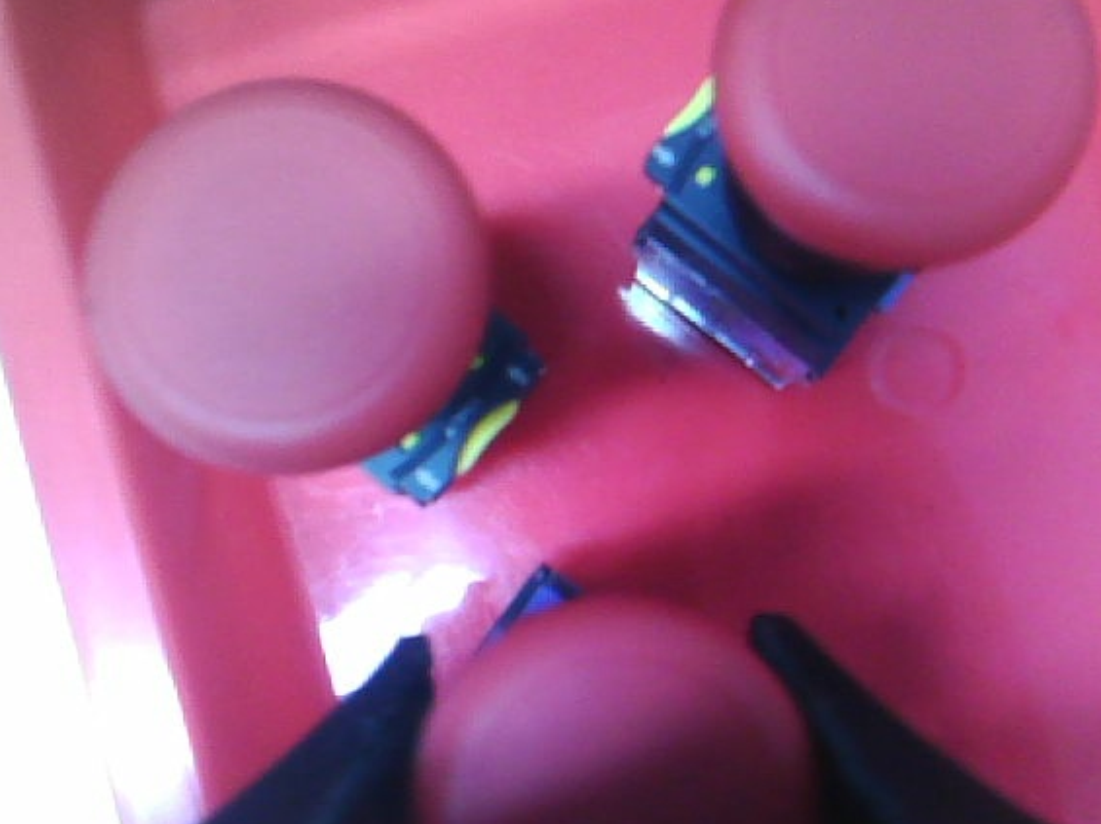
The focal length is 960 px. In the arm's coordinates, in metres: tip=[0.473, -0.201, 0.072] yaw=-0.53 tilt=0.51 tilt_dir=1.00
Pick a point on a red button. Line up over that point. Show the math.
Red button: pixel (905, 129)
Spot straight below the gripper: (609, 702)
Offset right in the picture ~ 0.029 m
Offset up in the picture ~ 0.057 m
Picture right, in the arm's axes = (cos(yaw), sin(yaw)) = (cos(-0.53), sin(-0.53)) = (0.863, -0.506)
Picture up, in the arm's axes = (-sin(yaw), cos(yaw)) = (0.506, 0.863)
Move = offset right * picture right + offset up * picture up = 0.029 * (0.863, -0.506) + 0.057 * (0.506, 0.863) = (0.054, 0.035) m
Target = tip + move = (0.473, -0.201) + (0.054, 0.035) = (0.527, -0.166) m
Distance to move = sqrt(0.054**2 + 0.035**2) = 0.064 m
Already lined up (within 0.02 m)? 0.064 >= 0.02, so no
